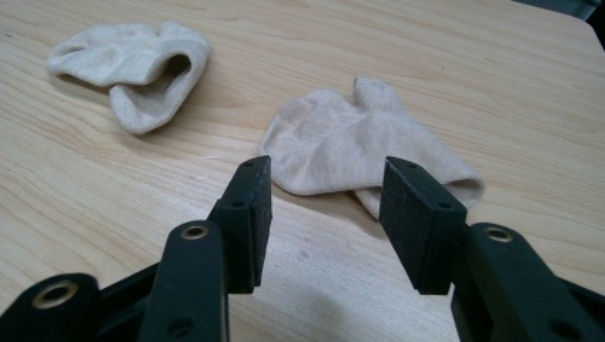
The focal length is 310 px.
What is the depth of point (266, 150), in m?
0.177
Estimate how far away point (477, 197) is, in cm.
16.6
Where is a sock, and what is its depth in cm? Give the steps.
Pixel: (333, 136)
Edges: (274, 118), (482, 179)
Apparent size = sqrt((482 - 274)**2 + (179 - 118)**2) = 217 px
Physical size ~ 12.0 cm
Distance = focal length * physical size / apparent size = 310 * 12.0 / 217 = 17.1 cm
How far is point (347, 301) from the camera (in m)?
0.132
